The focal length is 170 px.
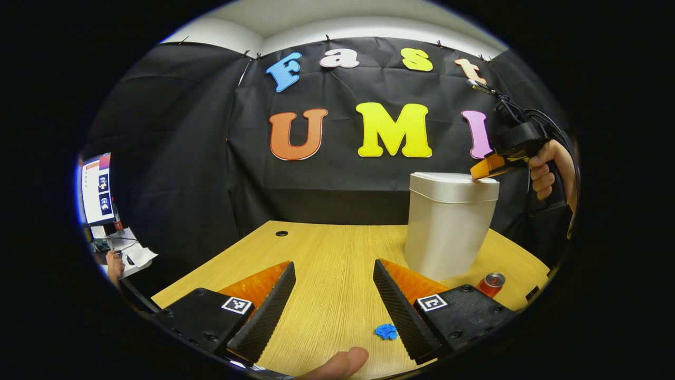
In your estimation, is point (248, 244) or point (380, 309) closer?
point (380, 309)

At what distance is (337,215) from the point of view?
0.726m

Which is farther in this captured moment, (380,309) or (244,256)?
(244,256)

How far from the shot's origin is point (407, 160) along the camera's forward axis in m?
0.641

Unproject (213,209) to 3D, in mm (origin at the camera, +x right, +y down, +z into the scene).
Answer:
(-599, 82, 665)

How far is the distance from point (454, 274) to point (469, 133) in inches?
27.26

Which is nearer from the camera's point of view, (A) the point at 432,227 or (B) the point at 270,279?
(B) the point at 270,279

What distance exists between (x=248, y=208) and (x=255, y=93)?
0.707m

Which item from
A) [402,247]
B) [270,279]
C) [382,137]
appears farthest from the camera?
[382,137]

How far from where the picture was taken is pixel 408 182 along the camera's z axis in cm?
64.5

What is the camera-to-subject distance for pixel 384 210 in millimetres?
692

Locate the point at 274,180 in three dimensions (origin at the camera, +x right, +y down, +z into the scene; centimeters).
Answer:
(-28.3, -7.4, 73.2)

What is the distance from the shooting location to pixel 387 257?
0.398 m

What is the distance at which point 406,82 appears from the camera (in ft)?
1.886

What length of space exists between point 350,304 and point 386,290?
0.205m

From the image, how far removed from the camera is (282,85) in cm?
66.8

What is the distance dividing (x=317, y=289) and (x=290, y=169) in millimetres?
577

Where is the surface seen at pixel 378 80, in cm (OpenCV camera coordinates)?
(19.8, -60.3, 59.9)

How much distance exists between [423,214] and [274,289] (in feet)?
0.982

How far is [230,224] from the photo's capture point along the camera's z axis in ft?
2.497

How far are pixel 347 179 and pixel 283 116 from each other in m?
0.455

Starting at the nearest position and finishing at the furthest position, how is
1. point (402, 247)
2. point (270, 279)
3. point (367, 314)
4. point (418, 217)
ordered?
point (270, 279) < point (367, 314) < point (418, 217) < point (402, 247)

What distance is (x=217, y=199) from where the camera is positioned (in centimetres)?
68.7
